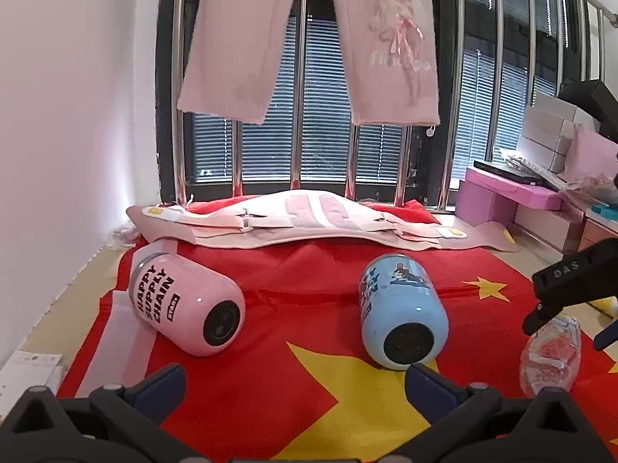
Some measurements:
Input: I'd like to know the width of the pink cup seen at column 195, row 305. In cm, please. Use a full sentence.
Output: The pink cup seen at column 195, row 305 measures 7.6 cm across.
Input: If you stretched a string from the red flag cloth seen at column 297, row 387 straight to the pink cup seen at column 195, row 305, how long would it be, in cm? Use a full sentence.
Output: The segment joining the red flag cloth seen at column 297, row 387 and the pink cup seen at column 195, row 305 has a length of 11.5 cm.
